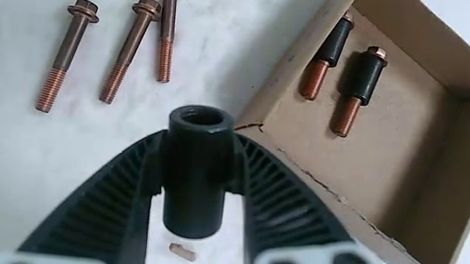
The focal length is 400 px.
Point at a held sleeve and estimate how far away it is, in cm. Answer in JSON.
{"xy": [199, 175], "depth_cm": 11.8}
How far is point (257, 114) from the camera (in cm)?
25.3
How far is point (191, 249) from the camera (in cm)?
25.7
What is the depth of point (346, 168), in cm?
29.7
